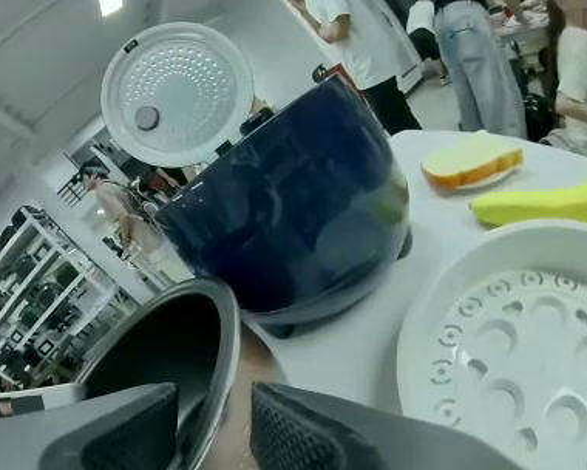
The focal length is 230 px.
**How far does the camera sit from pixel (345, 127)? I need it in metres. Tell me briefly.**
Estimated at 0.184 meters.

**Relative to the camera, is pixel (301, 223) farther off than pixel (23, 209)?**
no

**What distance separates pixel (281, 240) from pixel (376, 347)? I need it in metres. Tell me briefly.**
0.139 meters

